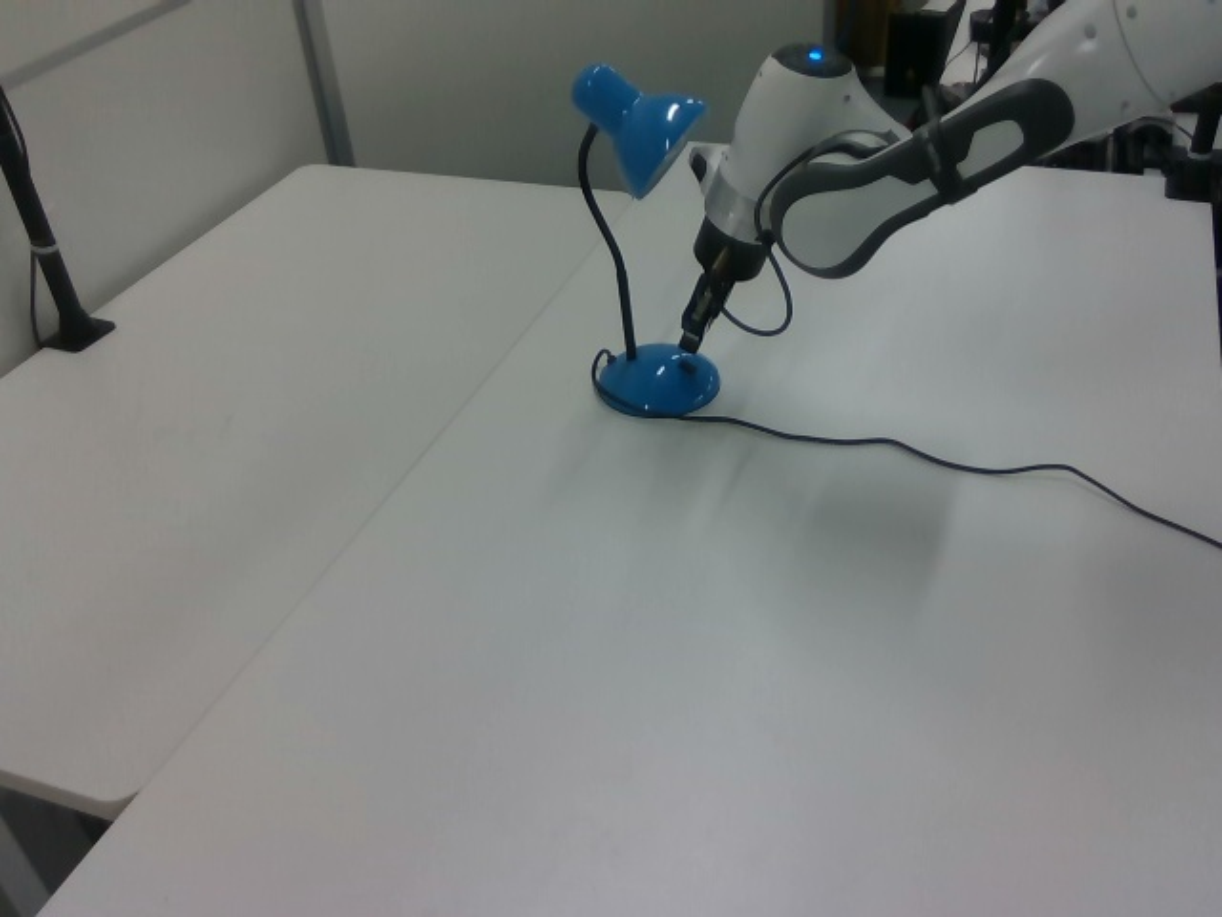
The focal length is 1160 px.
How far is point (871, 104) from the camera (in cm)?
102.5
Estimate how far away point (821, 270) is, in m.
0.996
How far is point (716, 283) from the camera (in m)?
1.165
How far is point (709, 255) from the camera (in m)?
1.151
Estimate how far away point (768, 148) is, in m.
1.042
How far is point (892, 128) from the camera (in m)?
1.030
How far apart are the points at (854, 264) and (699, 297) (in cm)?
22.6
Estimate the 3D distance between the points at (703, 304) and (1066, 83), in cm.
41.6
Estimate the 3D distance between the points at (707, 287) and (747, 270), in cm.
4.6
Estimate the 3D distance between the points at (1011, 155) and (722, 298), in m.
0.368
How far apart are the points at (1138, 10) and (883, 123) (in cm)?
23.8
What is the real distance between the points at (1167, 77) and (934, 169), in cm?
17.2
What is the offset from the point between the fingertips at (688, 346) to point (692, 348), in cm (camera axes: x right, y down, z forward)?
0.3, 0.4, -1.9
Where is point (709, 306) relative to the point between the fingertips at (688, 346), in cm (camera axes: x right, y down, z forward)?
1.6, -3.3, -8.7
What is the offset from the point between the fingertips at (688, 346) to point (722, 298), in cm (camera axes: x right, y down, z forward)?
3.0, -4.1, -8.3
